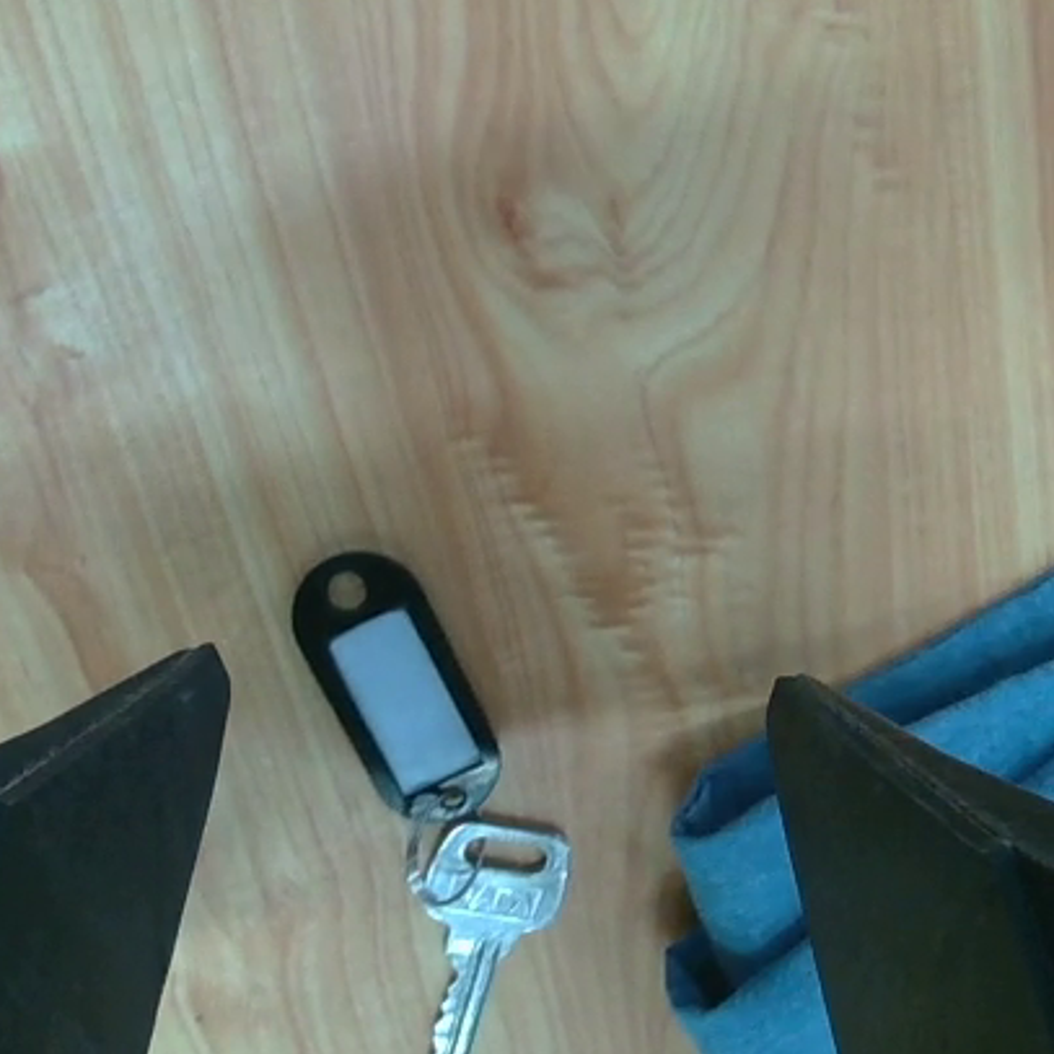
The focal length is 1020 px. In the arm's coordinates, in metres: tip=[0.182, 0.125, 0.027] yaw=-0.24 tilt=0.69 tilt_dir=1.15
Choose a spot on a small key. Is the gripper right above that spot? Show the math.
Small key: pixel (488, 905)
Where the gripper would land: (475, 656)
Gap right in the image ≈ 0.003 m
Gap up in the image ≈ -0.046 m
Image right, in the arm's axes = (cos(yaw), sin(yaw)) = (cos(-0.24), sin(-0.24)) = (0.971, -0.238)
Image up, in the arm's axes = (-sin(yaw), cos(yaw)) = (0.238, 0.971)
Move = gap right × image right + gap up × image up = 0.003 × (0.971, -0.238) + (-0.046) × (0.238, 0.971) = (-0.008, -0.045) m
Target = tip + move = (0.182, 0.125) + (-0.008, -0.045) = (0.174, 0.080) m
Distance to move = √((-0.008)² + (-0.045)²) = 0.046 m
Lined up (within 0.02 m)? 0.046 ≥ 0.02, so no
